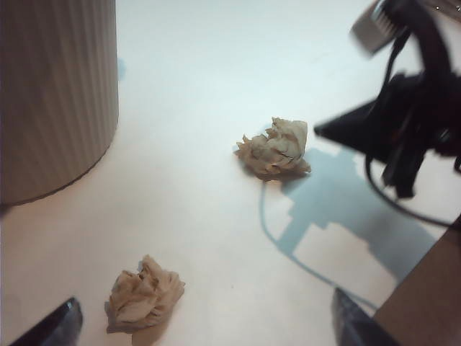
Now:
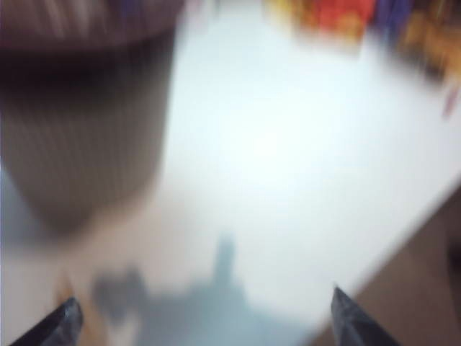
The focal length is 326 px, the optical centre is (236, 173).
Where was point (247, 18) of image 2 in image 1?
out of view
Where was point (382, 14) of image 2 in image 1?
out of view
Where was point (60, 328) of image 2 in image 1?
on the gripper
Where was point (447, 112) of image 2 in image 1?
out of view
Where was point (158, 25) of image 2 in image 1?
out of view
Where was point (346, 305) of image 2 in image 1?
on the gripper
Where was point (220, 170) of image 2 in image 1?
[202, 135]
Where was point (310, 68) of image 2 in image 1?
out of view
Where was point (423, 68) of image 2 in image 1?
out of view
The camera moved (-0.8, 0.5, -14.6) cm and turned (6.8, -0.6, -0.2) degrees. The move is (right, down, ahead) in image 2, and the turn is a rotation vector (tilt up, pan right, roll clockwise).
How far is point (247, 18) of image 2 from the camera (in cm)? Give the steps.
Same point in image 1: out of view, so can't triangulate
Estimated depth ≈ 75.8 cm
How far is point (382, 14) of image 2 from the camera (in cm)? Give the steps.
Same point in image 1: out of view, so can't triangulate
Estimated depth ≈ 79.7 cm
